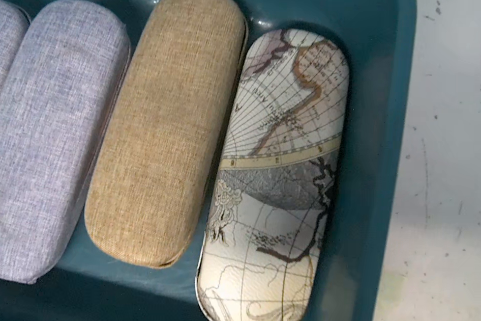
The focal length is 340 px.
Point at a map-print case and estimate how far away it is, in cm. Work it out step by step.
Location: (277, 169)
Edge pixels: (217, 171), (332, 195)
Apparent size = √((332 - 217)² + (195 - 171)²) = 117 px
True size ≈ 6.1 cm
Distance from the camera = focal length · true size / apparent size = 340 · 6.1 / 117 = 17.7 cm
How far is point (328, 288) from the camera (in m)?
0.165
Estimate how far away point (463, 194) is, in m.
0.202
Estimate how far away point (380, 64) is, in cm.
16.0
